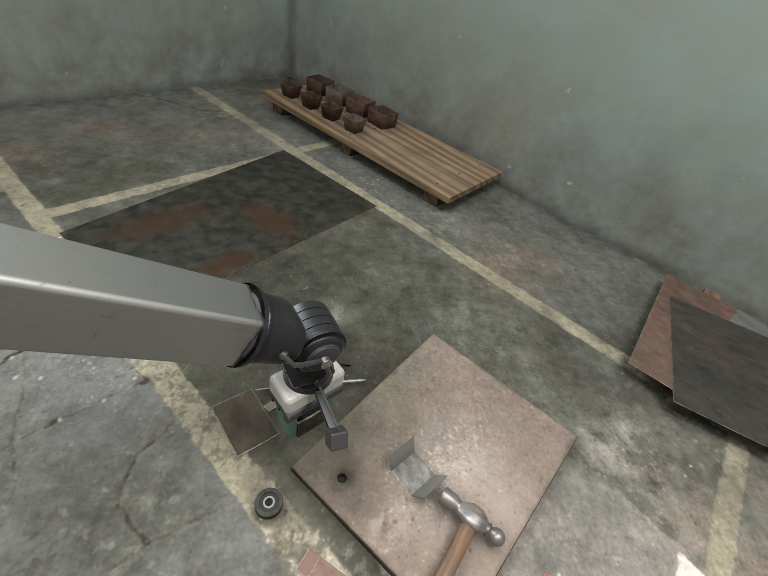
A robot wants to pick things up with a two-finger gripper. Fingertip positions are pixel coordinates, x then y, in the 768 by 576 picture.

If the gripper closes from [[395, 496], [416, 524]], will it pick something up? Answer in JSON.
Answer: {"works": false, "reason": "misses"}

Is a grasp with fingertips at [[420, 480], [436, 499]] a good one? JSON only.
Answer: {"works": true}

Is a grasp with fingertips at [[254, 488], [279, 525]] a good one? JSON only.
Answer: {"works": true}

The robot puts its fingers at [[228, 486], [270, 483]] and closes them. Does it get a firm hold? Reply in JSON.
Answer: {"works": false, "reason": "misses"}

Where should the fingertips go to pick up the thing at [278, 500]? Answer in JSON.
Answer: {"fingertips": [[247, 509], [290, 501]]}

